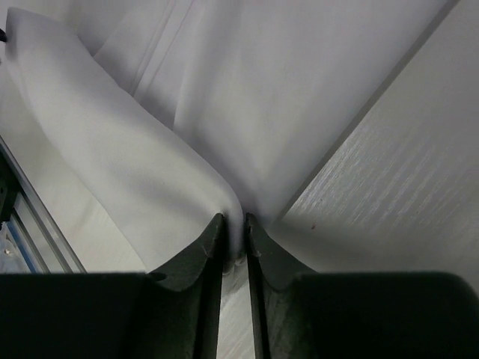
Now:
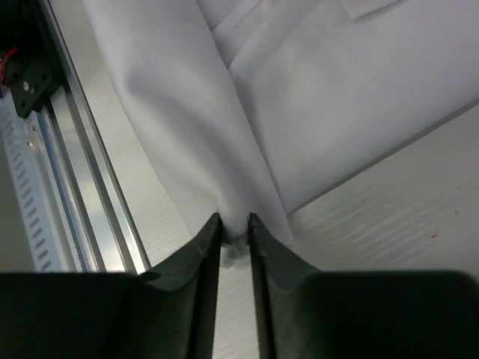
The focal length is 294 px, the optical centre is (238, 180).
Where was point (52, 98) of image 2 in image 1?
[14, 205]
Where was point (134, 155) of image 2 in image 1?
[85, 234]
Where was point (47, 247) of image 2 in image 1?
hidden
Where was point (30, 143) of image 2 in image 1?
[7, 251]
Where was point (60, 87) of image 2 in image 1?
[18, 194]
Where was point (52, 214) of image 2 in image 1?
hidden
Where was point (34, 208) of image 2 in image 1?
hidden
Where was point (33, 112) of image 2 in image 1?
[3, 223]
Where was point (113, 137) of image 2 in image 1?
[66, 224]
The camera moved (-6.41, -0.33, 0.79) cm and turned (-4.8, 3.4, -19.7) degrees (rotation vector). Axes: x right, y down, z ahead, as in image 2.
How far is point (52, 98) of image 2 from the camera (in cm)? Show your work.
In image 1: (14, 205)
Lens distortion: small
With the camera's turn undone = (14, 205) rotated by (4.8, -3.4, 19.7) degrees = (-7, 97)
Disparity in x = -7 − 52 = -59 px
Pixels from centre = -7 − 238 = -245 px
Depth = (focal length × move right − pixels from centre × move ahead) ÷ disparity = (294 × (-6.41) − (-245) × 0.79) ÷ (-59) = (-1884.54 − (-193.55)) ÷ (-59) = -1690.99 ÷ (-59) = 28.7 cm
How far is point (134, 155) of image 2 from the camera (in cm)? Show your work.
In image 1: (85, 234)
Lens distortion: small
With the camera's turn undone = (85, 234) rotated by (4.8, -3.4, 19.7) degrees = (58, 152)
Disparity in x = 58 − 134 = -76 px
Pixels from centre = 58 − 238 = -180 px
Depth = (focal length × move right − pixels from centre × move ahead) ÷ disparity = (294 × (-6.41) − (-180) × 0.79) ÷ (-76) = (-1884.54 − (-142.2)) ÷ (-76) = -1742.34 ÷ (-76) = 22.9 cm
